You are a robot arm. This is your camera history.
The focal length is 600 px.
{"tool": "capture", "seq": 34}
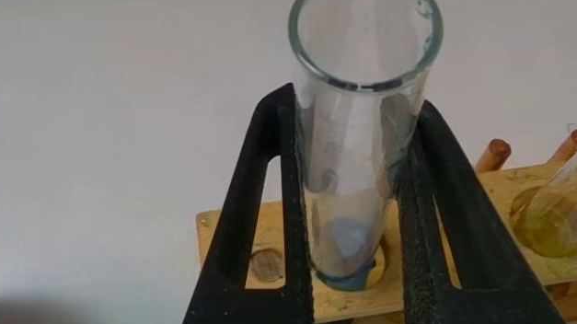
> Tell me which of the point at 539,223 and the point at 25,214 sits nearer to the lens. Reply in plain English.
the point at 539,223
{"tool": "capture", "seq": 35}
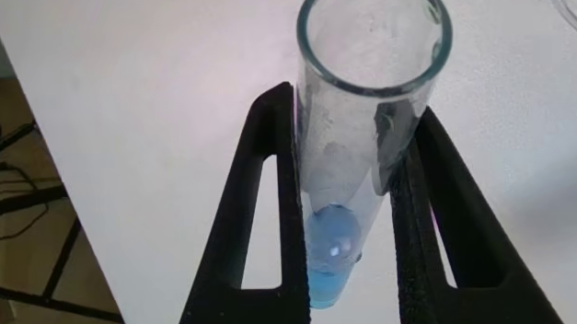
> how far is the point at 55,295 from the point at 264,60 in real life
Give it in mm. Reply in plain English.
My estimate is 1800mm.
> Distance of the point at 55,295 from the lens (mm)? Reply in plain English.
About 1926mm.
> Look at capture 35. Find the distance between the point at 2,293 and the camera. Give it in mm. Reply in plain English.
1368mm, roughly.
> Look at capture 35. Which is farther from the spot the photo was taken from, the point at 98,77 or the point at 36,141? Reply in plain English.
It's the point at 36,141.
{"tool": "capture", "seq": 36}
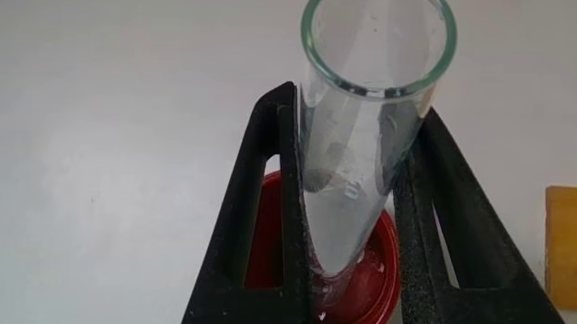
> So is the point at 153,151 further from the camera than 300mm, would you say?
Yes
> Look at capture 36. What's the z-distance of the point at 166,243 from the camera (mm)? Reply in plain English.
I'd estimate 362mm.
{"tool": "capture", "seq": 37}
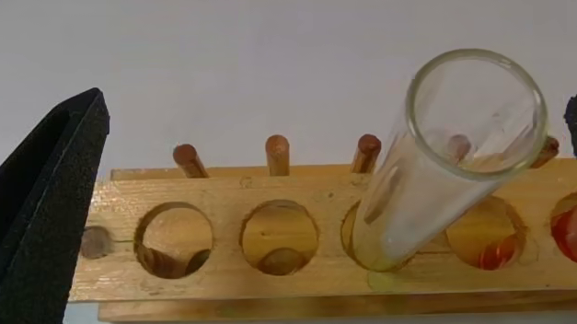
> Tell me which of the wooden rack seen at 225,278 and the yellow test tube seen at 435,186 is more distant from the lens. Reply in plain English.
The wooden rack is more distant.
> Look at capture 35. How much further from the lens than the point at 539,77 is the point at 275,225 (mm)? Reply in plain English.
Approximately 98mm.
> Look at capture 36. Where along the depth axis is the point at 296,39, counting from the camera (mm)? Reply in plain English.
It's roughly 373mm from the lens.
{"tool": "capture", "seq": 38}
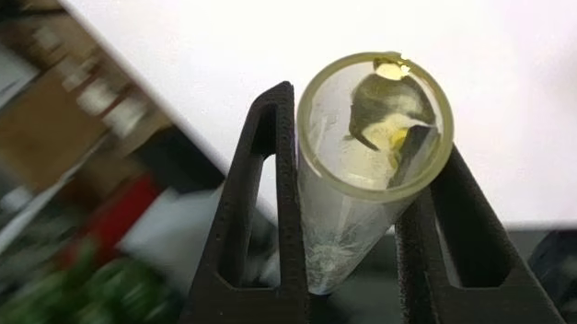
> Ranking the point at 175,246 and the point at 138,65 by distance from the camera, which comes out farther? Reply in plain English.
That's the point at 175,246.
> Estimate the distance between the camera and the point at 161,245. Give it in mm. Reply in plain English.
2368mm, roughly.
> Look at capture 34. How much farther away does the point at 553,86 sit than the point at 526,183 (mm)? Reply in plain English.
About 127mm.
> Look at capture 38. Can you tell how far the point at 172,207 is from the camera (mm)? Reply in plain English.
About 2561mm from the camera.
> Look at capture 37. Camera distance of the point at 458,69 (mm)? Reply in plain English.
Roughly 79mm from the viewpoint.
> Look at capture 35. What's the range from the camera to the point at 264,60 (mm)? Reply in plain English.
Approximately 355mm.
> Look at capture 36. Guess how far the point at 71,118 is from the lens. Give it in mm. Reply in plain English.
The depth is 390mm.
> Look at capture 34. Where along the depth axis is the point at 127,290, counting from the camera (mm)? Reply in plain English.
About 259mm.
